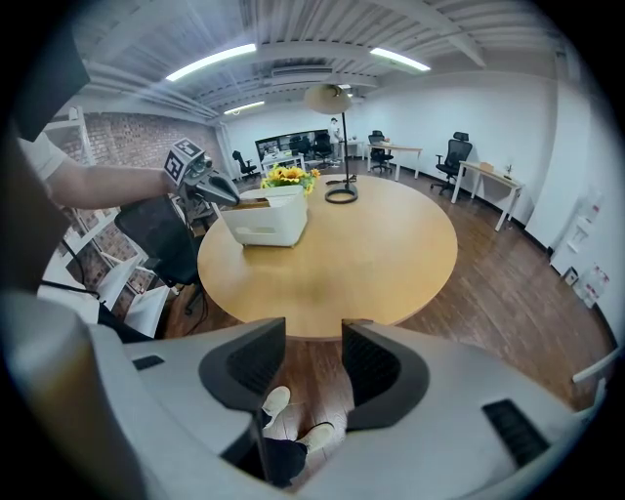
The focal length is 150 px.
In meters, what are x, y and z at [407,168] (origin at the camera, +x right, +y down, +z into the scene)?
(2.543, -2.159, 3.311)

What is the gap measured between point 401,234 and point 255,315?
15.39 inches

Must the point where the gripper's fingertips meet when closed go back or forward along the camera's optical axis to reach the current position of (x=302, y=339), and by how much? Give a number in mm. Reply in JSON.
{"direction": "forward", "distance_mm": 107}

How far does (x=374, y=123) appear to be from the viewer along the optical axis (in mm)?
3570

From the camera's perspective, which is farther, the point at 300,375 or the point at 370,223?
the point at 300,375

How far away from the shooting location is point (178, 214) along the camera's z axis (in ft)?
3.201

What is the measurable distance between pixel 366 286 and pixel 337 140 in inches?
194.23

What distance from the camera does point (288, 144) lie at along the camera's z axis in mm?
3870

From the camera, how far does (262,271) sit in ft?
1.057

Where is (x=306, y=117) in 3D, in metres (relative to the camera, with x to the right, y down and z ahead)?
(-0.237, -4.115, 3.749)

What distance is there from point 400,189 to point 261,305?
0.693 m

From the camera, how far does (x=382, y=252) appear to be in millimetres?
321

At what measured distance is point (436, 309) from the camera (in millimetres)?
774

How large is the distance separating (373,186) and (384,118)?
4.639 meters

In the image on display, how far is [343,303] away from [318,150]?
467.1 cm

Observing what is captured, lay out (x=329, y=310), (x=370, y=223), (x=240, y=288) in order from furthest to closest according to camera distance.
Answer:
1. (x=370, y=223)
2. (x=240, y=288)
3. (x=329, y=310)

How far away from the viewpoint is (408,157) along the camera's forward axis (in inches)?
123.69

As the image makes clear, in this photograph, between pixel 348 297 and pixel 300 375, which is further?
pixel 300 375

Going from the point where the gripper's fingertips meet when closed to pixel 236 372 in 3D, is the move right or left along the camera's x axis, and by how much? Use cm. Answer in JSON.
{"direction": "left", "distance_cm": 2.8}

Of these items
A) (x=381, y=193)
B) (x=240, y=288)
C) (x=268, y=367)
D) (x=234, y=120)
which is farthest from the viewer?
(x=234, y=120)

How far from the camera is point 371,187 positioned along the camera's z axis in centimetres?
63.1

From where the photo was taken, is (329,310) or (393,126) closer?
(329,310)

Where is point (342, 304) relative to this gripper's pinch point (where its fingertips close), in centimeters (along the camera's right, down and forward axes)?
(5.6, 4.4, 13.7)

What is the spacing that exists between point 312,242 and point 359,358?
319mm

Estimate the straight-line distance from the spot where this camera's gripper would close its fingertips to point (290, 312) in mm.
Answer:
151

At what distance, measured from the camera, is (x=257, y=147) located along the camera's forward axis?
12.803 ft

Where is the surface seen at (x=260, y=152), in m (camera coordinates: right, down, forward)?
(-1.643, -2.935, 3.931)
